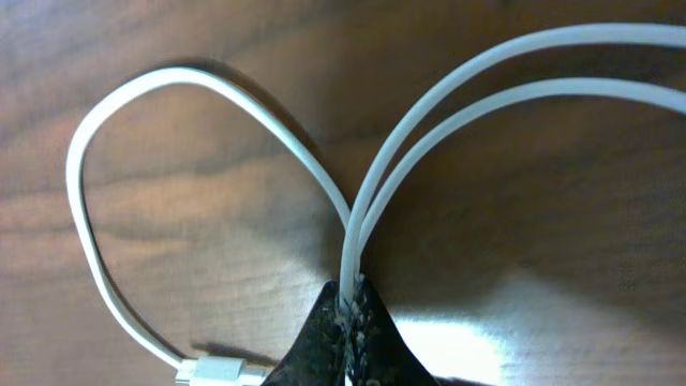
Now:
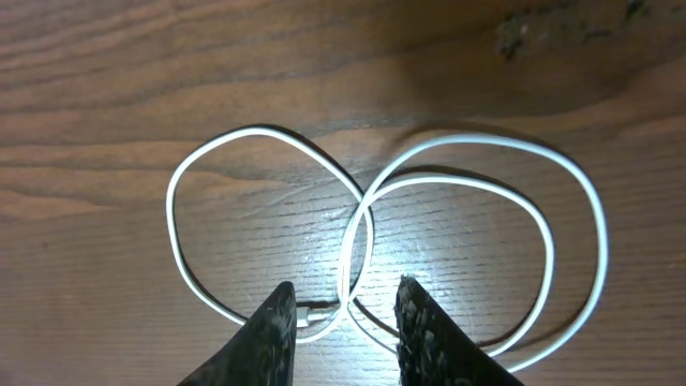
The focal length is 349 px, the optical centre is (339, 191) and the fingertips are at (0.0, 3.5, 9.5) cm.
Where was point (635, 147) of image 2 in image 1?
out of view
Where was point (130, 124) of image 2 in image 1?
[1, 176]
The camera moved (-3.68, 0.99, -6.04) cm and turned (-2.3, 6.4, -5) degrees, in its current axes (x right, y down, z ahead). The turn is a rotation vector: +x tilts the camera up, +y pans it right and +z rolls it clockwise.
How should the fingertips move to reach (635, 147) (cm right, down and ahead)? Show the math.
In image 1: out of view, so can't triangulate
Depth by eye ≈ 13.1 cm
Right of the camera = (x − centre x) × depth ÷ focal length = (635 − 339) × 13.1 ÷ 349 = 11.1 cm
Down from the camera = (y − centre y) × depth ÷ focal length = (147 − 191) × 13.1 ÷ 349 = -1.7 cm
Offset = (right, down, depth) − fingertips = (11.1, -1.7, 13.1) − (0.0, 3.5, 9.5) = (11.1, -5.2, 3.6) cm
If I closed now, would that point be between the fingertips? no
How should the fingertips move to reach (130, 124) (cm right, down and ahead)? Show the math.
In image 1: (1, 176)
Lens distortion: small
Corrected for the turn = (1, 176) rotated by (2.3, -6.4, 5) degrees = (-82, 124)
Disparity in x = -82 − 130 = -212 px
Pixels from centre = -82 − 339 = -421 px
Depth = (focal length × move right − pixels from centre × move ahead) ÷ disparity = (349 × (-3.68) − (-421) × (-6.04)) ÷ (-212) = (-1284.32 − 2542.84) ÷ (-212) = -3827.16 ÷ (-212) = 18.1 cm
Right of the camera = (x − centre x) × depth ÷ focal length = (130 − 339) × 18.1 ÷ 349 = -10.8 cm
Down from the camera = (y − centre y) × depth ÷ focal length = (124 − 191) × 18.1 ÷ 349 = -3.5 cm
Offset = (right, down, depth) − fingertips = (-10.8, -3.5, 18.1) − (0.0, 3.5, 9.5) = (-10.8, -7.0, 8.6) cm
If I closed now, would that point be between the fingertips? no
